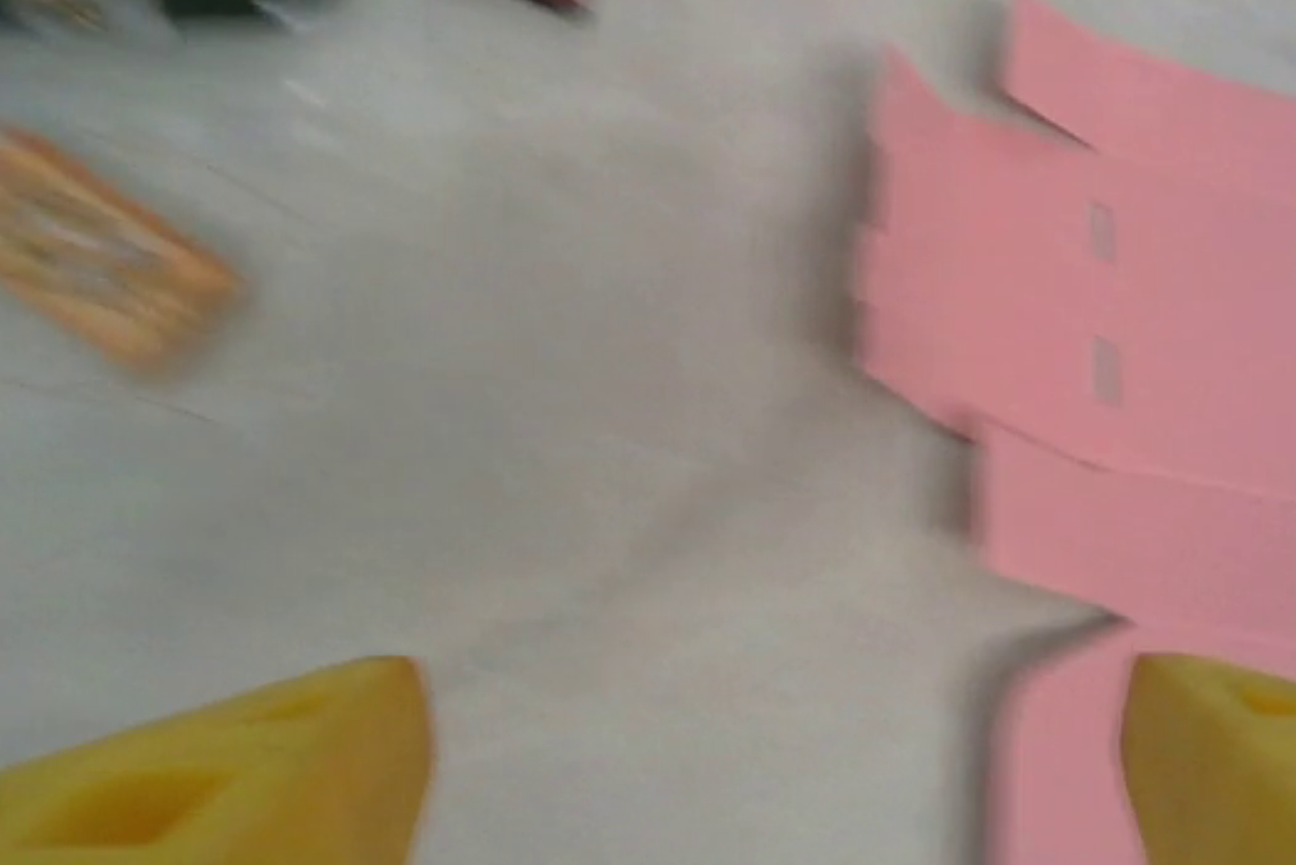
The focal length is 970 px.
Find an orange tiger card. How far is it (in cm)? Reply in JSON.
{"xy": [85, 255], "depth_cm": 19.8}
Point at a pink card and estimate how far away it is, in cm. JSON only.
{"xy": [1065, 858], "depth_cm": 21.5}
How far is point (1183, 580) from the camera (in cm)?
24.9
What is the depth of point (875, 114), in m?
0.281
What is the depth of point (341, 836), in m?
0.076
